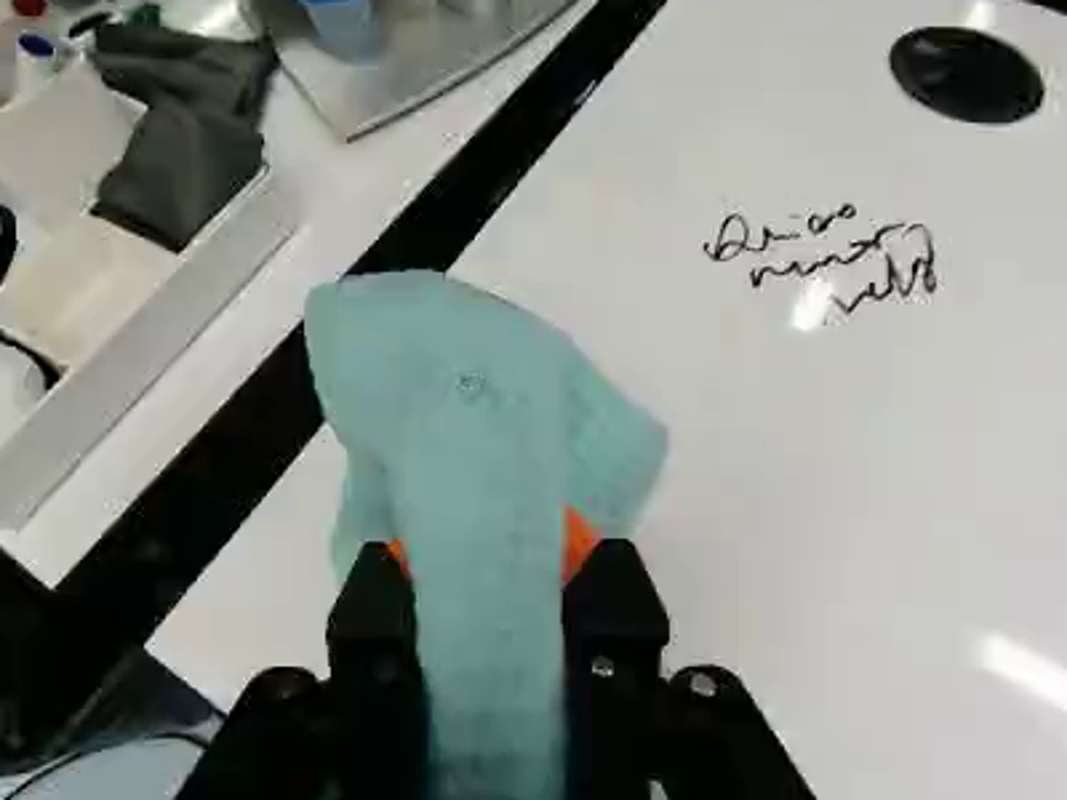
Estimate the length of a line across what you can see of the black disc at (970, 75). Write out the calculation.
Real size: about 9.0 cm
Edge pixels: (892, 50), (1041, 99)
Size in the image = sqrt((1041 - 892)^2 + (99 - 50)^2) = 157 px
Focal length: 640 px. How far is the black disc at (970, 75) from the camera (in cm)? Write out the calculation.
Distance from the camera = focal length * real size / size in the image = 640 * 9.0 / 157 = 36.7 cm
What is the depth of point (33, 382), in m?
0.34
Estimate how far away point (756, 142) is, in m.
0.36
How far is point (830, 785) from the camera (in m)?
0.22
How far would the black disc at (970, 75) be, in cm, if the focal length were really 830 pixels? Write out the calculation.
Distance from the camera = focal length * real size / size in the image = 830 * 9.0 / 157 = 47.6 cm
